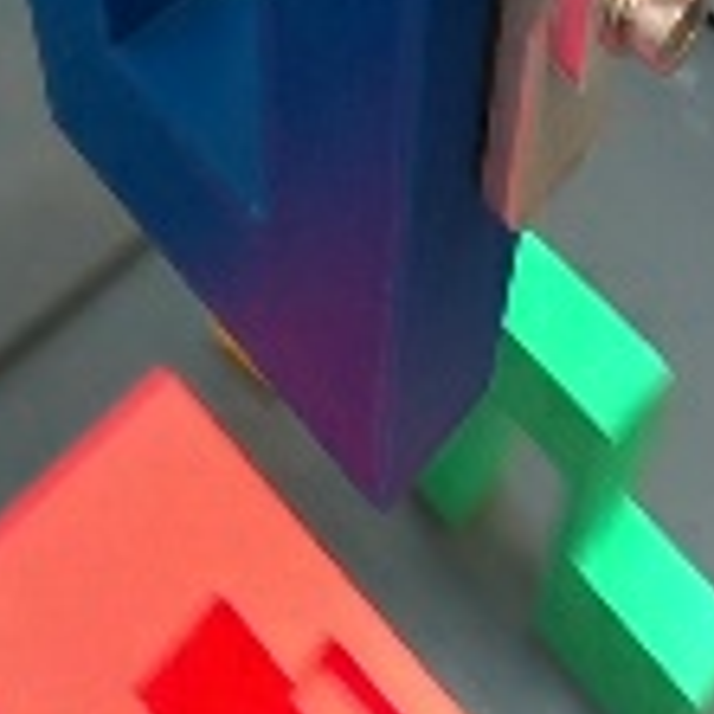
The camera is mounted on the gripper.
[request] Compute the depth of the spot at x=254, y=131 in camera coordinates. I need it in inches. Just the number.
[reply] 6.9
[request] Would you say the spot at x=524, y=492 is behind the spot at x=440, y=382, depth-wise, from the camera's view? (yes/no)
[reply] Yes
[request] How far off is the spot at x=311, y=299 from whoever took this picture (inches)? Just the number.
[reply] 6.4
[request] What's the camera depth reading for the spot at x=299, y=138 (inches)? Just the number.
[reply] 5.6
[request] Looking at this photo, what's the depth of the spot at x=357, y=337 (inches)? Just the number.
[reply] 6.1
[request] Guess how far the spot at x=16, y=601 is from the lens. I need it in inches. Just the number.
[reply] 12.3
[request] How distant is the spot at x=357, y=337 from the spot at x=440, y=382 (inches)? Just the number.
[reply] 0.7
